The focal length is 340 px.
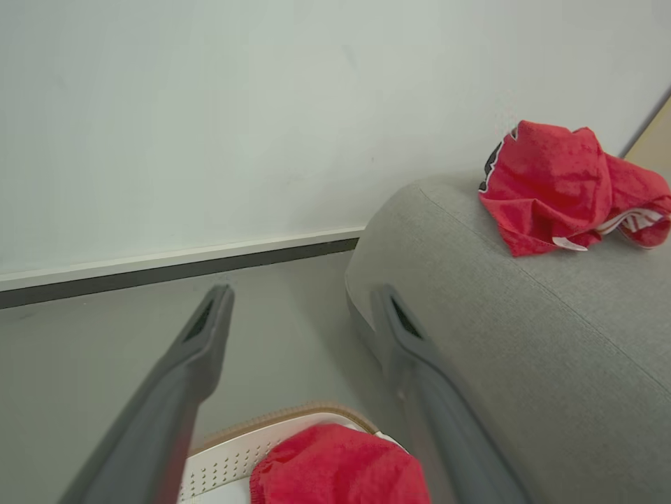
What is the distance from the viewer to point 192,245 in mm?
648

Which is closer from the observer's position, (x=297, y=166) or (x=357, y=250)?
(x=357, y=250)

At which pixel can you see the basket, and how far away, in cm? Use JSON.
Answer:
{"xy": [238, 458], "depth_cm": 36.9}

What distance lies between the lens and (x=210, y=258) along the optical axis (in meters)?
0.67

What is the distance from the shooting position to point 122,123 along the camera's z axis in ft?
1.49

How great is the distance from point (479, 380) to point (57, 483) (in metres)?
0.52

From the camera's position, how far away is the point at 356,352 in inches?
26.15

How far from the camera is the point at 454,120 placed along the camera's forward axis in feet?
2.70

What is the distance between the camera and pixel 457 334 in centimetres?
43.1

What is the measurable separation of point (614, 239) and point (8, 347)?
0.85 m

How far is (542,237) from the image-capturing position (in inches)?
16.08

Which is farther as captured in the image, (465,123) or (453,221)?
(465,123)

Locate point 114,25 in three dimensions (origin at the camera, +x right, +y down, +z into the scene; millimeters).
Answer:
(-266, -276, 386)

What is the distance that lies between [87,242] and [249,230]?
0.976ft

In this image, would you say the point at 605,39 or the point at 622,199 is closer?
the point at 622,199

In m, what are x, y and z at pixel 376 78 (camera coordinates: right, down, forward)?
(0.073, -0.314, 0.640)

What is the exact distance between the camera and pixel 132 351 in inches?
20.45

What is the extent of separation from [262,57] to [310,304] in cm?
46.2
